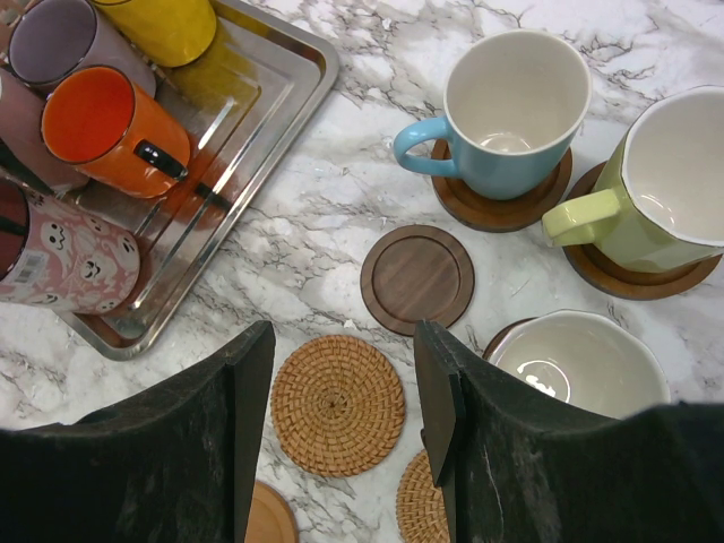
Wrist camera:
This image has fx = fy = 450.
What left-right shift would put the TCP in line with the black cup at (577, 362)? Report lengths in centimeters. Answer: 13.2 cm to the right
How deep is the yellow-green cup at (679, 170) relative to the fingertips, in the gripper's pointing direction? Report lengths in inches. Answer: 5.0 in
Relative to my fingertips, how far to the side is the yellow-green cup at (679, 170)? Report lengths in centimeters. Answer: 19.4 cm to the right
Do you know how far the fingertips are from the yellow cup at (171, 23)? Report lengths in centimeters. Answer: 38.8 cm
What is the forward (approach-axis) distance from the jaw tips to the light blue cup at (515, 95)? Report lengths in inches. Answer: 8.1 in
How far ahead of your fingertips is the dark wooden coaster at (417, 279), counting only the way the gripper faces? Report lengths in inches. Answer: 5.5 in
